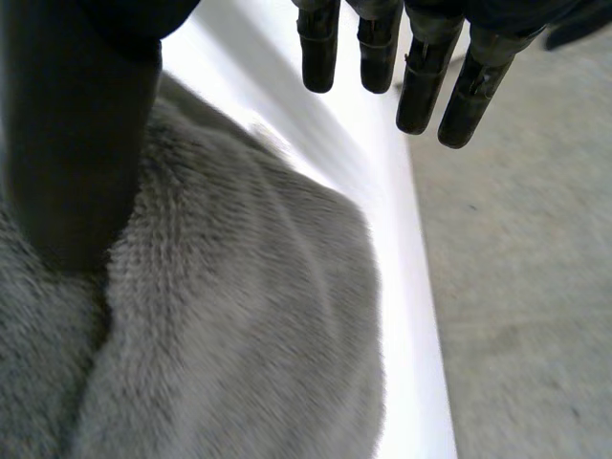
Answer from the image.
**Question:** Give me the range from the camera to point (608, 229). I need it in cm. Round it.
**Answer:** 57

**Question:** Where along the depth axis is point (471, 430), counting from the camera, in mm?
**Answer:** 571

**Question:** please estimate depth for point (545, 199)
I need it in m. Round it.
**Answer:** 0.63

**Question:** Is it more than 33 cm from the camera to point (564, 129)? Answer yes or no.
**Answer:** Yes.

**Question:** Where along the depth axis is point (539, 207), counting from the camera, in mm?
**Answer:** 633

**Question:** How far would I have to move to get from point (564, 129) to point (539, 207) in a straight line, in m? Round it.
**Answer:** 0.15

